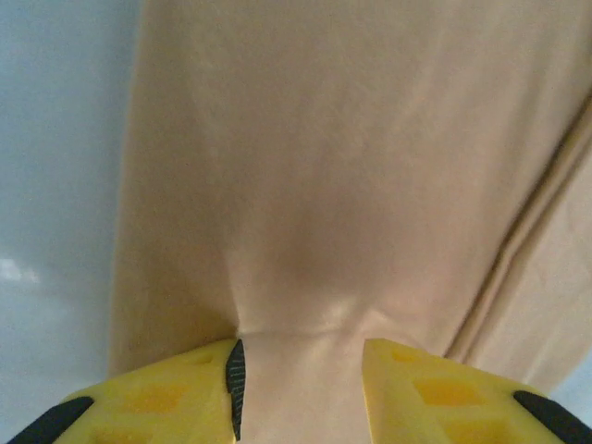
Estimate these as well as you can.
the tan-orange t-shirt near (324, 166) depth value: 3.2 in
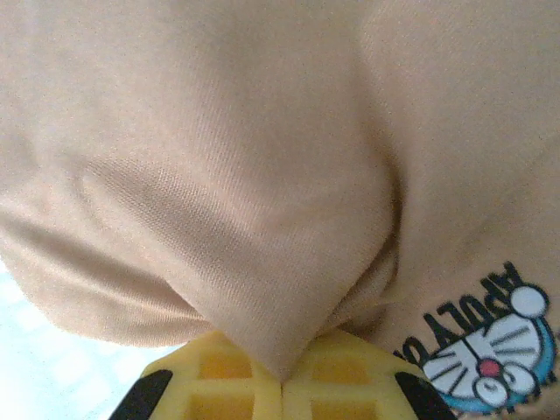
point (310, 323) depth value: 2.9 in
